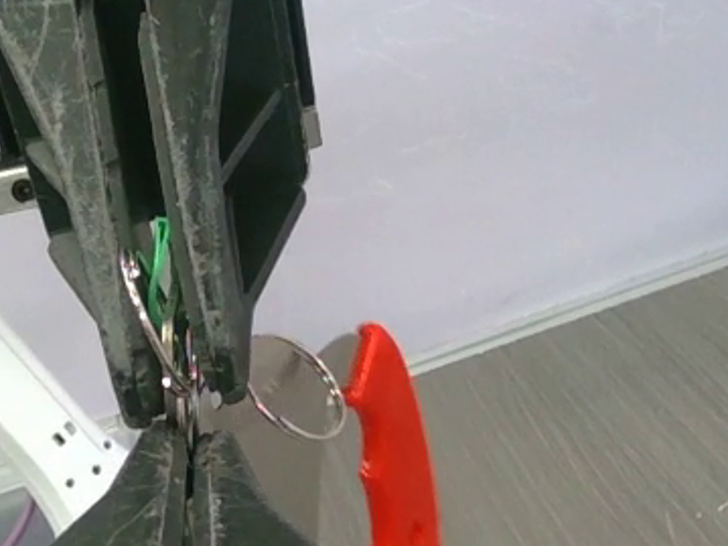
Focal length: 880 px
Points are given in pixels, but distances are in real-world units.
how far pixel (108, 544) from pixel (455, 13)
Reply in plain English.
The Euclidean distance from pixel (108, 544) to pixel (455, 13) measures 0.727 m.
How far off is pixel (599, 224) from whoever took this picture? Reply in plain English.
The scene depth at pixel (599, 224) is 0.904 m.
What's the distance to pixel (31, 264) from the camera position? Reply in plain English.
In camera coordinates, pixel (31, 264) has a depth of 0.755 m.
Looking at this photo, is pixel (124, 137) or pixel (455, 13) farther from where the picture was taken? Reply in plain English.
As for pixel (124, 137) and pixel (455, 13), the farther away is pixel (455, 13).
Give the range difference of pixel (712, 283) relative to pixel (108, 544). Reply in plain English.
The camera's distance to pixel (712, 283) is greater than its distance to pixel (108, 544) by 0.748 m.
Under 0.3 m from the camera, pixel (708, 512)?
No.
